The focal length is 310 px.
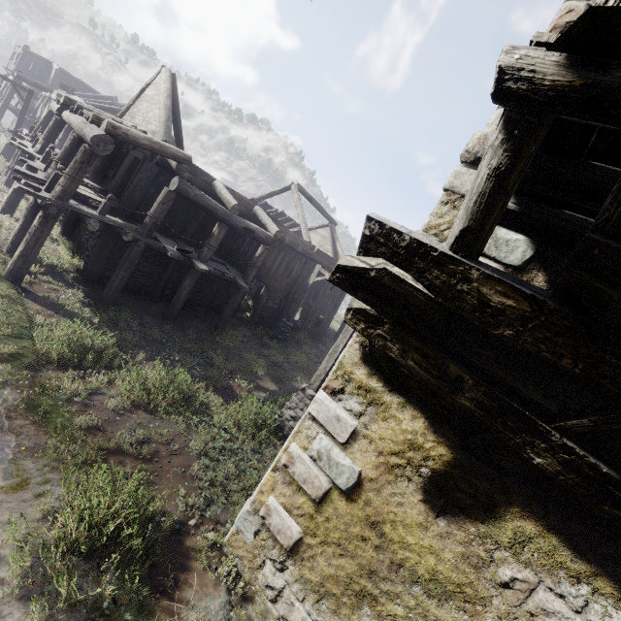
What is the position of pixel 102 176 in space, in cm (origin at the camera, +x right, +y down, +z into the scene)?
(-955, -616, 1424)

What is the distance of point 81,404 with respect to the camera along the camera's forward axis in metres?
6.24

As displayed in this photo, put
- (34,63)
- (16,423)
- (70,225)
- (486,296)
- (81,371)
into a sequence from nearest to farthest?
(486,296)
(16,423)
(81,371)
(70,225)
(34,63)

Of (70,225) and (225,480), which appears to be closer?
(225,480)

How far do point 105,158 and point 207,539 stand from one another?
15.9m

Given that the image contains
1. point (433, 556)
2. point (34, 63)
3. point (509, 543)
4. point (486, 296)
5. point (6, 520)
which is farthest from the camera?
point (34, 63)

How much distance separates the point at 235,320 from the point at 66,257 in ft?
24.5

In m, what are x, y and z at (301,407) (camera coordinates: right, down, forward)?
(-0.26, 2.74, 8.80)

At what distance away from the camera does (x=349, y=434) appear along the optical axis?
4.04m

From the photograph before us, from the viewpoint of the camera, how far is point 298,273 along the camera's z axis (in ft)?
61.4

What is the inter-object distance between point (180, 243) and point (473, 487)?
1261 centimetres

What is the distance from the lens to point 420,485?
11.8 ft

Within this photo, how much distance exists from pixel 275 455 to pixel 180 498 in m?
2.83

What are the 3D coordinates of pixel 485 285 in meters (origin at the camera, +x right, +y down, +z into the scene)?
(1.42, -0.20, 2.51)

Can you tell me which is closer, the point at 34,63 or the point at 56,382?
the point at 56,382

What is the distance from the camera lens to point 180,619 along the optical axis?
3.80 metres

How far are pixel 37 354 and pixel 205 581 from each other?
5.84 metres

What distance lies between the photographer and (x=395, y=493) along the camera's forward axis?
372cm

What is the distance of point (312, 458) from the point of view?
423 cm

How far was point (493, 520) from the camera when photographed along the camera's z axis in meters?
3.23

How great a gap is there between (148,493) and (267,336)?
11824 mm

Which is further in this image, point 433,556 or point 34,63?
point 34,63

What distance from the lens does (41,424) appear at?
525cm
